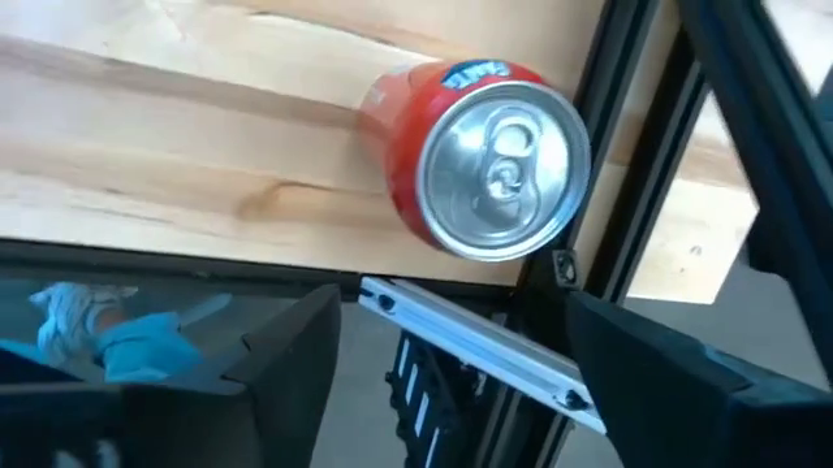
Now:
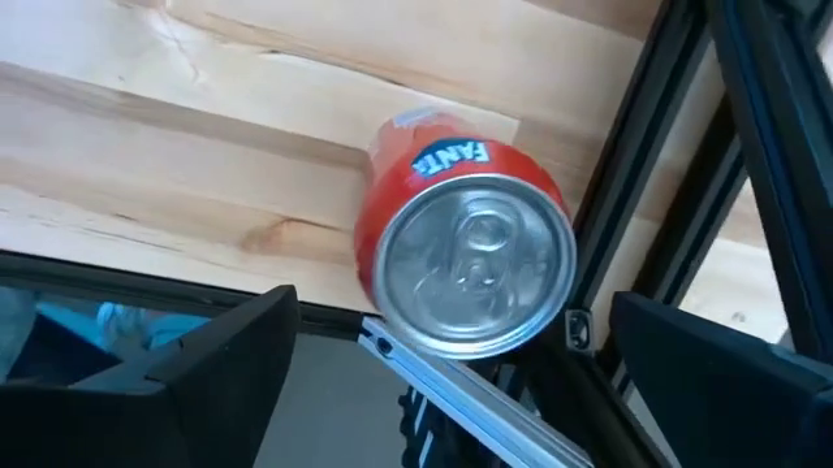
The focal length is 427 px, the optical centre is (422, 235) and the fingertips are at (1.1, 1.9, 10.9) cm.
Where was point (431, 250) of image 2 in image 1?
[465, 161]
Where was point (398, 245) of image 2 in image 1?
[432, 158]
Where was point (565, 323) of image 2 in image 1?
[554, 263]
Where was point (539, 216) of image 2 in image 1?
[556, 123]
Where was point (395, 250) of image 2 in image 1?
[429, 163]
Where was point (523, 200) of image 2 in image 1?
[542, 109]
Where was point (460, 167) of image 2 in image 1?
[486, 80]
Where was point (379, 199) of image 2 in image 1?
[409, 120]
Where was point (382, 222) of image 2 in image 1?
[421, 137]
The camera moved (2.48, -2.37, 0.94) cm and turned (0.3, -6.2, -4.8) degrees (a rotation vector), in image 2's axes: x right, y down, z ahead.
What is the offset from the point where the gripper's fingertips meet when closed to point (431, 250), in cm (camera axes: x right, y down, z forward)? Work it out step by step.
In image 1: (465, 161)
Lens distortion: small
With the camera's turn undone = (465, 161) rotated by (-0.3, 6.2, 4.8) degrees = (518, 168)
Shift in x = 518 − 431 = 87 px
Pixels from centre = 518 − 422 = 96 px
Depth = (focal length × move right − pixels from centre × move ahead) / shift = (427 × 2.48 − 96 × 0.94) / 87 = (1058.96 − 90.24) / 87 = 968.72 / 87 = 11.1 cm
Right of the camera = (x − centre x) × depth / focal length = (431 − 422) × 11.1 / 427 = 0.2 cm
Down from the camera = (y − centre y) × depth / focal length = (250 − 235) × 11.1 / 427 = 0.4 cm
Offset = (right, down, depth) − fingertips = (0.2, 0.4, 11.1) − (1.1, 1.9, 10.9) = (-0.9, -1.5, 0.2) cm
Would closing now pinch that exact spot? maybe
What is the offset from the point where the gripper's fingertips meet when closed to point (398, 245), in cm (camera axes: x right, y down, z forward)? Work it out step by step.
In image 1: (432, 158)
Lens distortion: small
With the camera's turn undone = (432, 158) rotated by (-0.3, 6.2, 4.8) degrees = (485, 163)
Shift in x = 485 − 398 = 87 px
Pixels from centre = 485 − 422 = 63 px
Depth = (focal length × move right − pixels from centre × move ahead) / shift = (427 × 2.48 − 63 × 0.94) / 87 = (1058.96 − 59.22) / 87 = 999.74 / 87 = 11.5 cm
Right of the camera = (x − centre x) × depth / focal length = (398 − 422) × 11.5 / 427 = -0.6 cm
Down from the camera = (y − centre y) × depth / focal length = (245 − 235) × 11.5 / 427 = 0.3 cm
Offset = (right, down, depth) − fingertips = (-0.6, 0.3, 11.5) − (1.1, 1.9, 10.9) = (-1.7, -1.6, 0.6) cm
Would closing now pinch that exact spot? maybe
